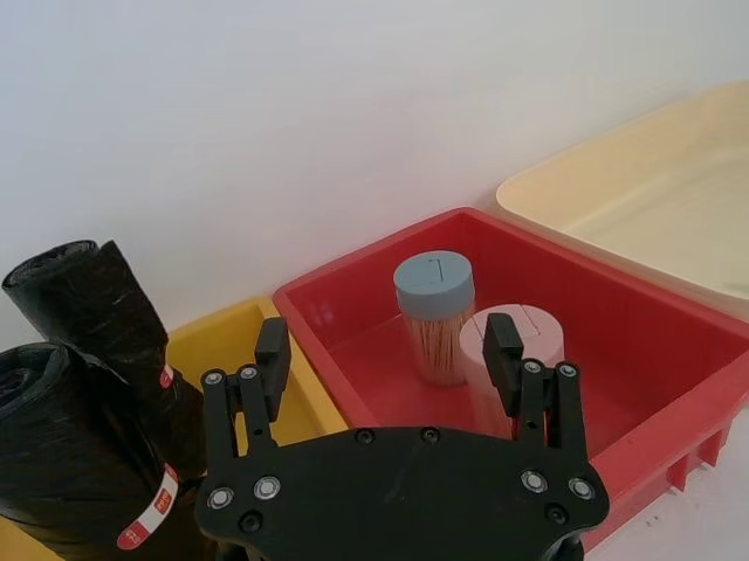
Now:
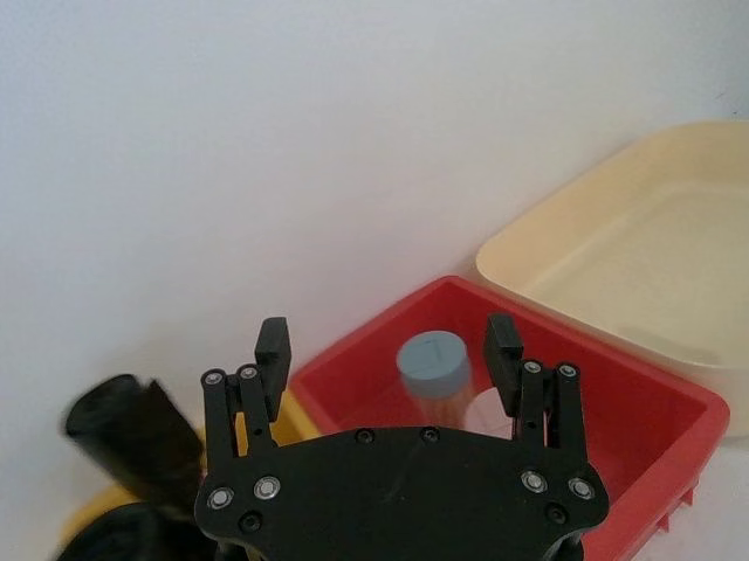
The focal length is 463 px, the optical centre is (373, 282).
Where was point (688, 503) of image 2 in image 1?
[710, 462]
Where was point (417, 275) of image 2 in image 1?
[429, 202]
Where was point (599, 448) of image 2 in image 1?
[611, 397]
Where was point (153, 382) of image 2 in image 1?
[110, 242]
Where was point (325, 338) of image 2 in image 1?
[321, 254]
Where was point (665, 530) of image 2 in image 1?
[679, 490]
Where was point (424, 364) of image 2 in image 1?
[423, 280]
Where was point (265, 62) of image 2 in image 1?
out of view
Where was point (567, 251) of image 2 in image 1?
[597, 204]
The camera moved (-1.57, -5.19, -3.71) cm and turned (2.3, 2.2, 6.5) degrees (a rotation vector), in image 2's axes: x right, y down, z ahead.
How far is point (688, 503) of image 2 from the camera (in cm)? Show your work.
Match in image 1: (710, 462)
Lens distortion: small
Without the rotation = (710, 462) rotated by (-2.3, -2.2, -6.5) degrees = (707, 440)
Shift in y = 440 - 503 = -63 px
Pixels from centre = 440 - 282 = 158 px
Depth = (focal length * move down - pixels from centre * move ahead) / shift = (463 * (-5.19) - 158 * (-3.71)) / (-63) = (-2402.97 - (-586.18)) / (-63) = -1816.79 / (-63) = 28.8 cm
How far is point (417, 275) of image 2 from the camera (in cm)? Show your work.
Match in image 1: (429, 202)
Lens distortion: small
Without the rotation = (429, 202) rotated by (-2.3, -2.2, -6.5) degrees = (403, 216)
Shift in y = 216 - 275 = -59 px
Pixels from centre = 216 - 282 = -66 px
Depth = (focal length * move down - pixels from centre * move ahead) / shift = (463 * (-5.19) - (-66) * (-3.71)) / (-59) = (-2402.97 - 244.86) / (-59) = -2647.83 / (-59) = 44.9 cm
